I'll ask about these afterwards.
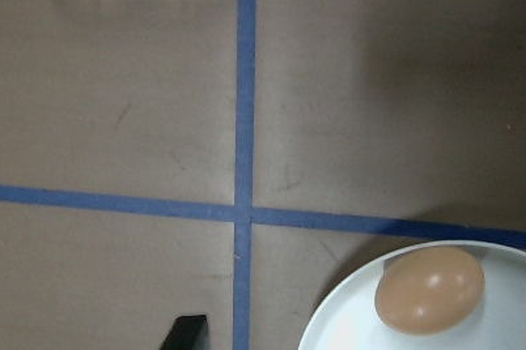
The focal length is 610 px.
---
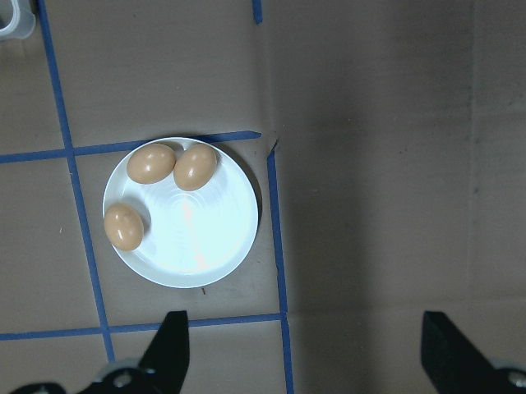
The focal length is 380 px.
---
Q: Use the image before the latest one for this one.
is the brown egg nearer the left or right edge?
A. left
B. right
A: B
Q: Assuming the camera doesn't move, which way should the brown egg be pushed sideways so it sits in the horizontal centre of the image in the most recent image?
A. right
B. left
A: A
